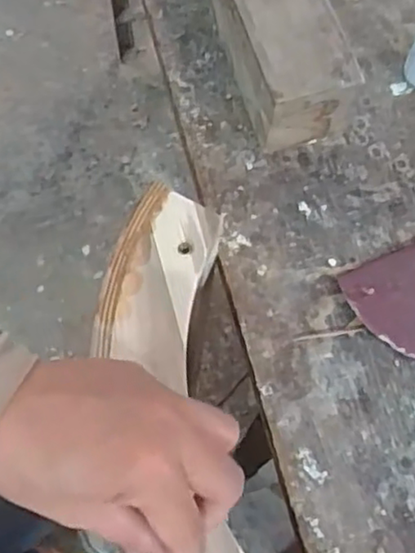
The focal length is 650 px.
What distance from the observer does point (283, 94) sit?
0.408m

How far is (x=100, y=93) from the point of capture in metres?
1.480

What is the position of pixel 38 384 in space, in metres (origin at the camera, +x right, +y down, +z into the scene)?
(-0.070, 0.045, 0.272)

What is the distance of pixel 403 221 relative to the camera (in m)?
0.454

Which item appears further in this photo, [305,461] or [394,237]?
[394,237]

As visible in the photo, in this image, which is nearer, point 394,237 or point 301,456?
point 301,456

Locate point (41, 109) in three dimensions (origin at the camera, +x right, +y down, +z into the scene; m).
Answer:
(-0.377, -0.380, 1.451)

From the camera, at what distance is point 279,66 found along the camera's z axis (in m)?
0.416

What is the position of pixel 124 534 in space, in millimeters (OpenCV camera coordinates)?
(-36, 112, 287)

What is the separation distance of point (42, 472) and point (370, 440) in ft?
0.709

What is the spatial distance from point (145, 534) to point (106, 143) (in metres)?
1.222

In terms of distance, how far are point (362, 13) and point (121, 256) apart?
0.305 metres

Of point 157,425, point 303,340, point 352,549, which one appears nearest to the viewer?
point 157,425

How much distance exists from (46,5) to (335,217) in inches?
54.28

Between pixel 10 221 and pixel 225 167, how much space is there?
1016mm

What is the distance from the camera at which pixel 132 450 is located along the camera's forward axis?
0.262 meters

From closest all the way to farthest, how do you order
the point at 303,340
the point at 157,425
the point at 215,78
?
the point at 157,425 < the point at 303,340 < the point at 215,78

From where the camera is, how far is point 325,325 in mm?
423

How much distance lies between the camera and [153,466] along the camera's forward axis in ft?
0.860

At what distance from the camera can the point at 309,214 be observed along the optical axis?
452 millimetres

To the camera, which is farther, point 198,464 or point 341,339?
point 341,339

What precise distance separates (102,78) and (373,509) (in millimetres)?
1328

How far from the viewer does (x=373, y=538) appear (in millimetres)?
378
